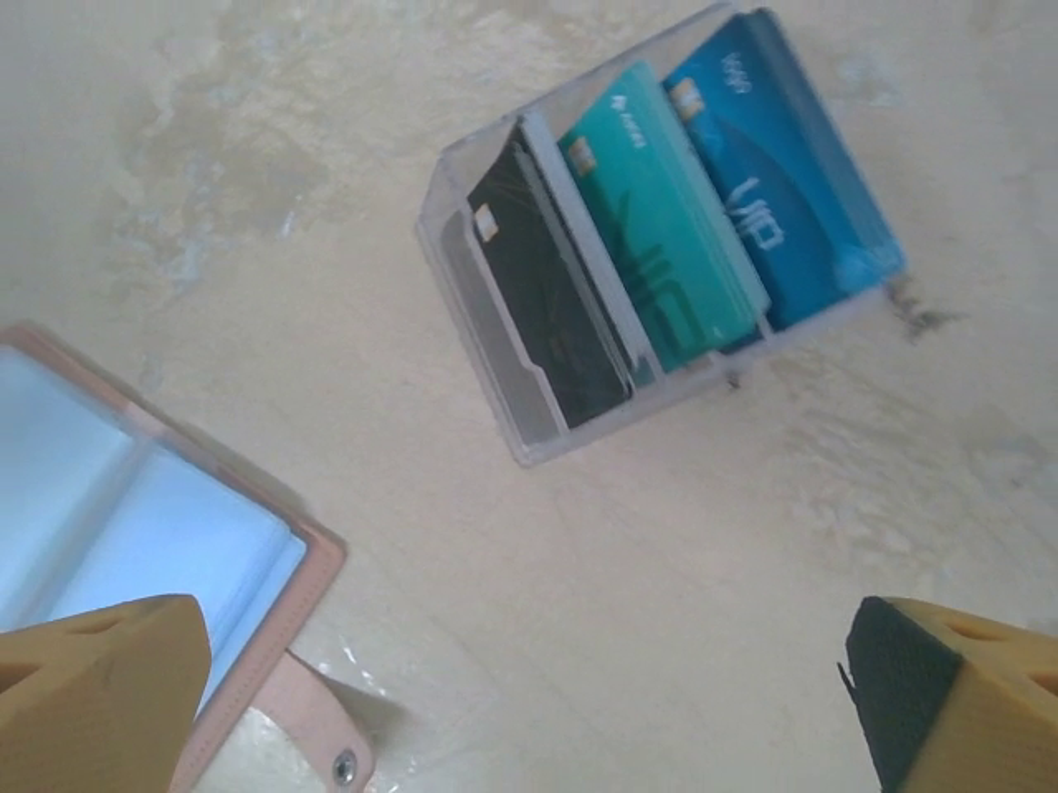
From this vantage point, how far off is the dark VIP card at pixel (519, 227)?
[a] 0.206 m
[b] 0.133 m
a
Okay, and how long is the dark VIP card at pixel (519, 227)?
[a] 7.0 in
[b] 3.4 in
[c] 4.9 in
b
